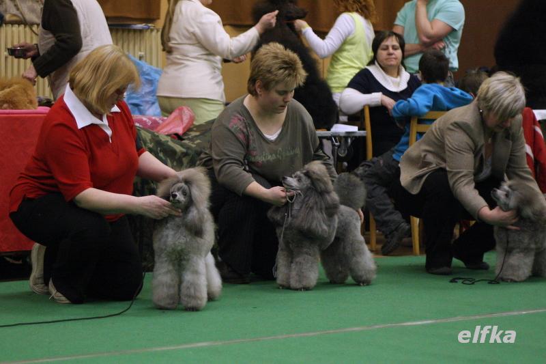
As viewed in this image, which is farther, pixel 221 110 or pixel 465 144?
pixel 221 110

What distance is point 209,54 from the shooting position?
9.47m

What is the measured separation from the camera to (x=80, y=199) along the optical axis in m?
6.03

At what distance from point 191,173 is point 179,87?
347 centimetres

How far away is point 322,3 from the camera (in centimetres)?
1455

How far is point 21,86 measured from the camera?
25.0 ft

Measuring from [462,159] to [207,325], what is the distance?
2.38 meters

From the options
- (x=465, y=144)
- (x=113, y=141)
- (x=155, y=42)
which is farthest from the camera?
(x=155, y=42)

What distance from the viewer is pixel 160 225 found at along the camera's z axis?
6.02m

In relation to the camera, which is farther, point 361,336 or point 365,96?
point 365,96

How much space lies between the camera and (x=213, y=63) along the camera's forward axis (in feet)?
31.3

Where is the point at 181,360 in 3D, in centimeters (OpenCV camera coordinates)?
(-27, 54, 455)

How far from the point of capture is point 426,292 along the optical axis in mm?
6872

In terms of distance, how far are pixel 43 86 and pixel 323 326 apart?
7.85 metres

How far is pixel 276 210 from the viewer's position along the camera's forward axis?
22.8 feet

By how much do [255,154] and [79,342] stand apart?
250 cm

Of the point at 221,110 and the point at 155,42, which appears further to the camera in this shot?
the point at 155,42

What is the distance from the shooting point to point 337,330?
5.35 m

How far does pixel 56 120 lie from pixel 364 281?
6.07 feet

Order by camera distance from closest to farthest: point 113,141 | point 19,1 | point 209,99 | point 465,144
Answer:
1. point 113,141
2. point 465,144
3. point 209,99
4. point 19,1

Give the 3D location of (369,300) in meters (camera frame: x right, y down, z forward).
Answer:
(0.41, 0.50, 6.49)

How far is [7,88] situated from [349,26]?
156 inches

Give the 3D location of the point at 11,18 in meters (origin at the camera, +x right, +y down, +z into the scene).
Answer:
(-2.11, -1.32, 12.29)
